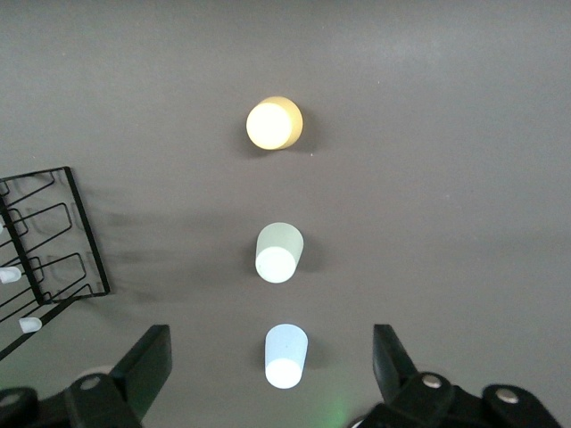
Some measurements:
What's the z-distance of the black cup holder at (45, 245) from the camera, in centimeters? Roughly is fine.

59

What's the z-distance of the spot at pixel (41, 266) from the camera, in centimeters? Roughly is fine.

59

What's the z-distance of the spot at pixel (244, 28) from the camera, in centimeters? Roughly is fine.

48

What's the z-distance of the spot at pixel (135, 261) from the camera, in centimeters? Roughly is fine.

59

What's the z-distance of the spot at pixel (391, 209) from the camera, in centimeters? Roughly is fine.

55

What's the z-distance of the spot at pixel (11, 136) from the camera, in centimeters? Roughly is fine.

54

